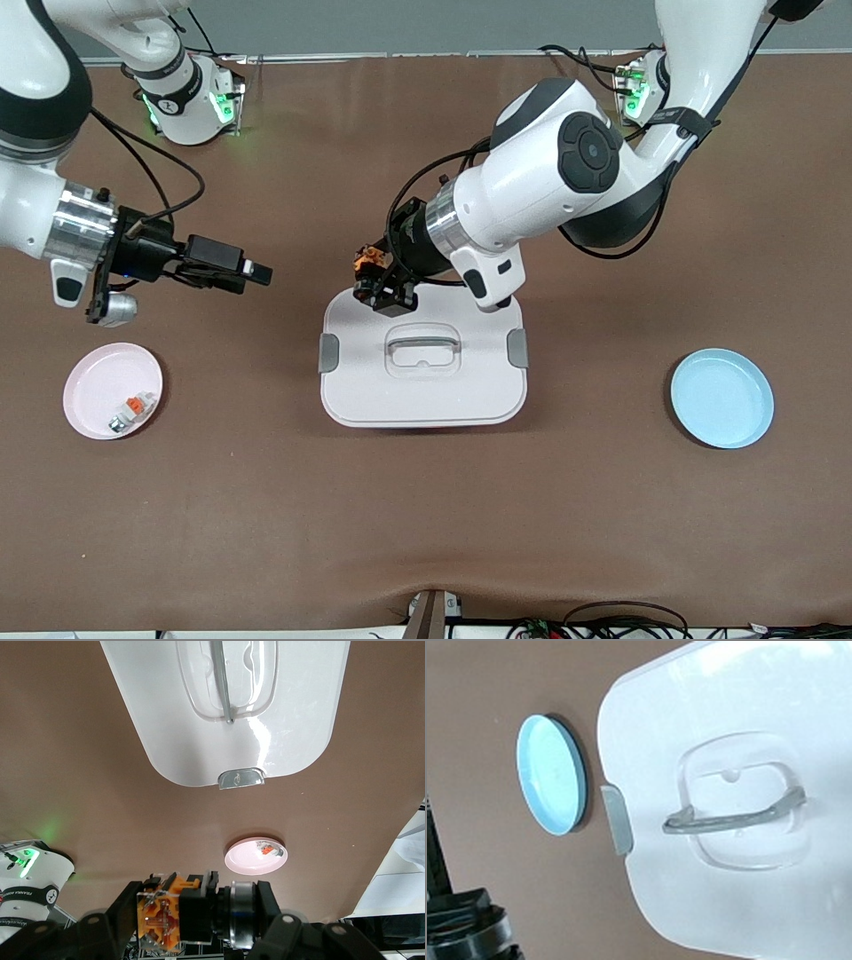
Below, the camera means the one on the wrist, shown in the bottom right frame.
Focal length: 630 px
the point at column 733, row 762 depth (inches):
17.0
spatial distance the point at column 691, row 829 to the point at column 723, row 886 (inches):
2.8
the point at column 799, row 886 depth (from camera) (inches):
16.1
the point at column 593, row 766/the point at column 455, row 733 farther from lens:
point at column 455, row 733
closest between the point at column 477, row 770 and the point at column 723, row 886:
point at column 723, row 886
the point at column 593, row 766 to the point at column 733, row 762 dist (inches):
17.8
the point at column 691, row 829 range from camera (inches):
16.8
